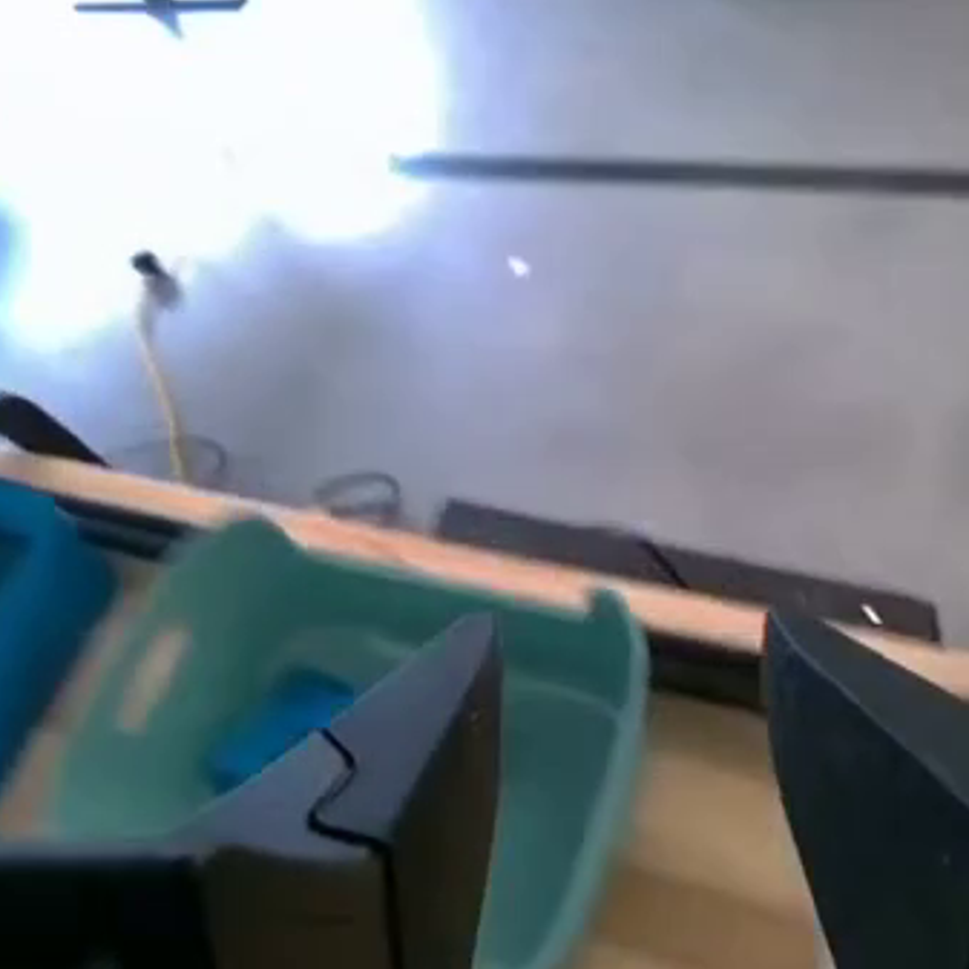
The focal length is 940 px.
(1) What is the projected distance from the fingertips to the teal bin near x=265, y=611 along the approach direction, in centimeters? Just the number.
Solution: 27.5
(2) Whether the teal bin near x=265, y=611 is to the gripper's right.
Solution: no
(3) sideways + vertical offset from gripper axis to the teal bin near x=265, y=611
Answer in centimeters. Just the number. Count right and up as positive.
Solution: -14.1, -14.2
